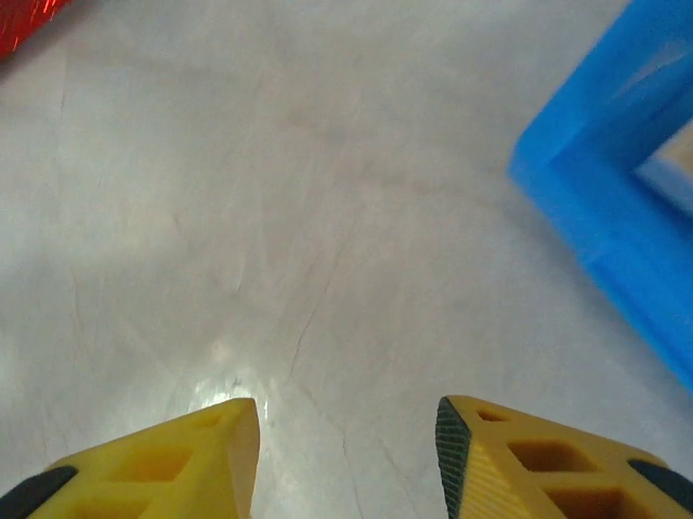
The blue bin @ column 606, row 207 is at a depth of 0.119 metres.
The z-distance from the camera to the point at column 652, row 68 is 0.097 metres.
The point at column 450, row 451 sits 0.082 metres from the camera.
Relative to the camera, the point at column 48, row 186 sits at a depth of 0.248 metres.
